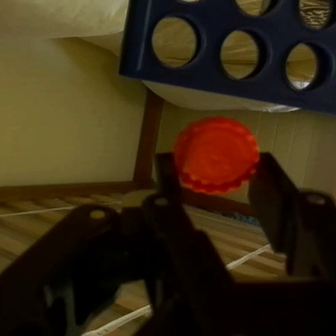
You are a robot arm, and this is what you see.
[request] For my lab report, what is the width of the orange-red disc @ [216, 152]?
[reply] 0.031 m or so.
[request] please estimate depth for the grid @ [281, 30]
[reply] The grid @ [281, 30] sits about 0.217 m away.
